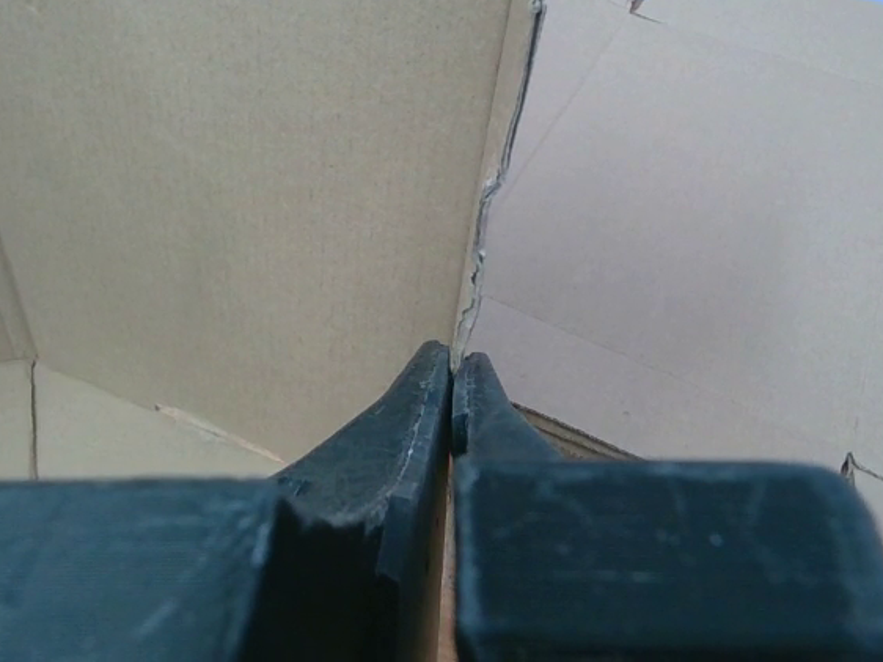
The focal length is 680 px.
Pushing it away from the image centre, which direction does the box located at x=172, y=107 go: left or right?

left

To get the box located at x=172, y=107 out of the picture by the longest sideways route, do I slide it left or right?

right

